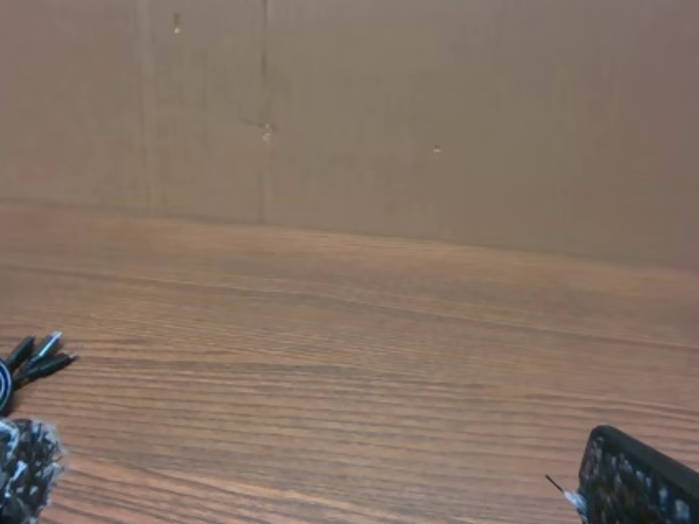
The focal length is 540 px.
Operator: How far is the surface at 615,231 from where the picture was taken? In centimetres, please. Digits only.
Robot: 60.7
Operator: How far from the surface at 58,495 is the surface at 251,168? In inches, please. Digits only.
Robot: 16.2
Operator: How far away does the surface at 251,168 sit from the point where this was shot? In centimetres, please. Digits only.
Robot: 62.3
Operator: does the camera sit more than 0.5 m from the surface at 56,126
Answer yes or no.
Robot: yes
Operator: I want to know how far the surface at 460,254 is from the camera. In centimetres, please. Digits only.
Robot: 60.2
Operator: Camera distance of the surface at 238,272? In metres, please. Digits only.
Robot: 0.535
